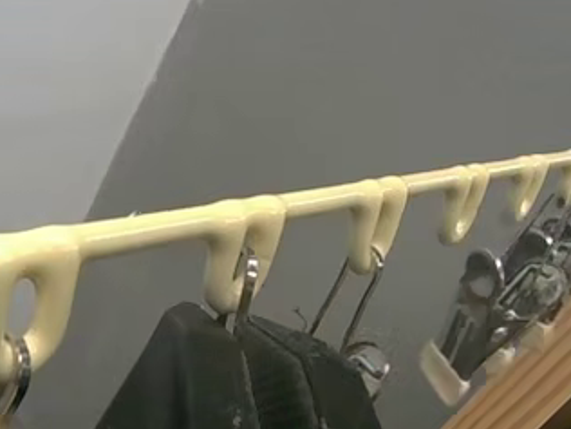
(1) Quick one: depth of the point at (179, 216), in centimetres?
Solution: approx. 9 centimetres
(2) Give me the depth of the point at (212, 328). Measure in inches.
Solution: approx. 3 inches
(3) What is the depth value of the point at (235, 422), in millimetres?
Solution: approx. 67 millimetres
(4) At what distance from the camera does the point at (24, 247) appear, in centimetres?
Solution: approx. 8 centimetres
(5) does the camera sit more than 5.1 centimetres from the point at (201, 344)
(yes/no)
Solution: yes
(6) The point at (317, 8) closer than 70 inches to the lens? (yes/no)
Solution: yes
